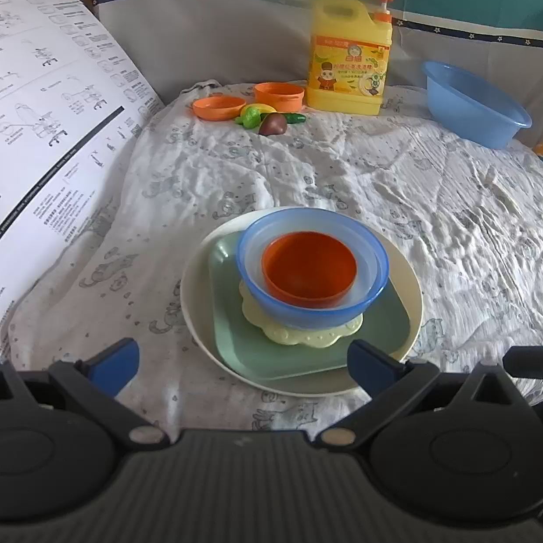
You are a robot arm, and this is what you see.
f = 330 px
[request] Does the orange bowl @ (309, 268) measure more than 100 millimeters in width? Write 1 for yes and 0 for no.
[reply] 0
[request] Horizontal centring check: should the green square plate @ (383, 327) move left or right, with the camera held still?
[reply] Left.
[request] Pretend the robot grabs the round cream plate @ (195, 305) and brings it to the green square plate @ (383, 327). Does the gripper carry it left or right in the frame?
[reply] Right.
